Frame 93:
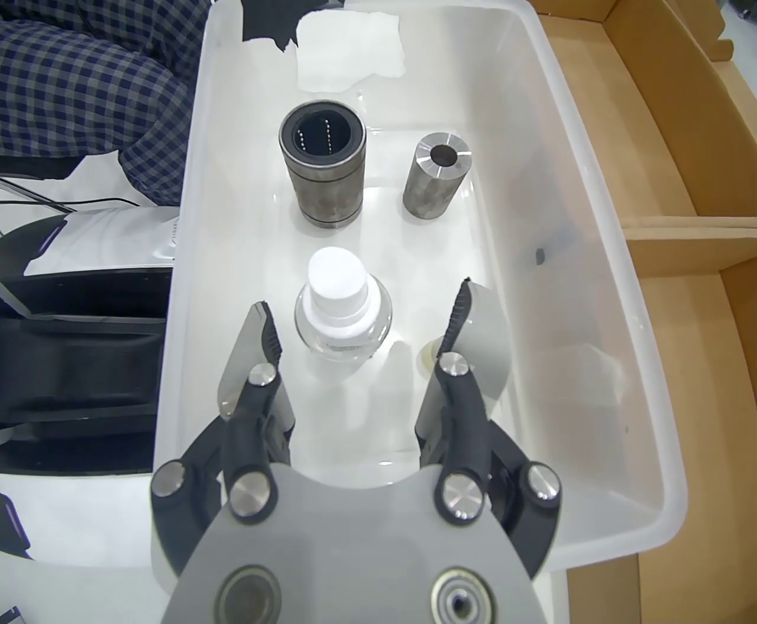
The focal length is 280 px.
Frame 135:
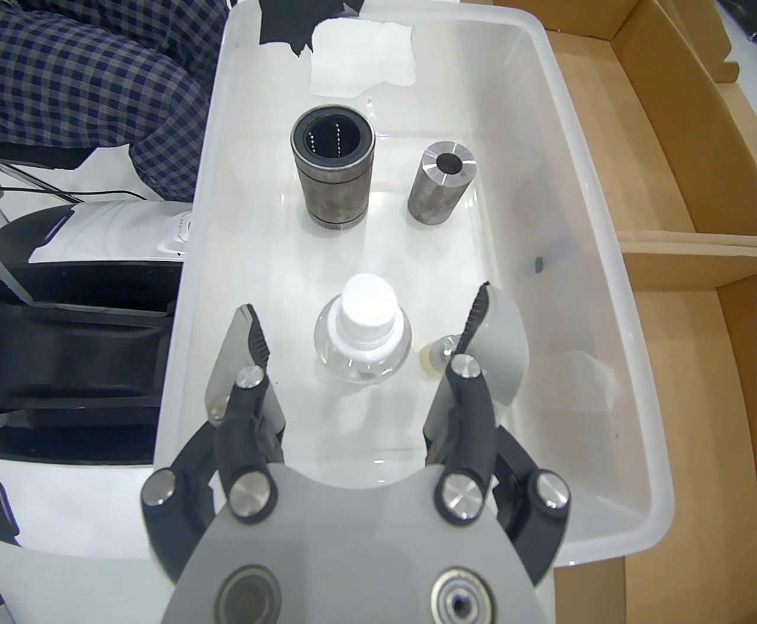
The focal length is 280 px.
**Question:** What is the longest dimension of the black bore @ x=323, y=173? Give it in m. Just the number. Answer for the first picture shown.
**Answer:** 0.081

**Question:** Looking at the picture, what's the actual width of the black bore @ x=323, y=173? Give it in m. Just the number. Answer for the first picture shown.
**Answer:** 0.047

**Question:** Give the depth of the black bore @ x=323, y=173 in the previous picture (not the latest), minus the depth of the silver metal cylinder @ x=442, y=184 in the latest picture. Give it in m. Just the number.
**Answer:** -0.025

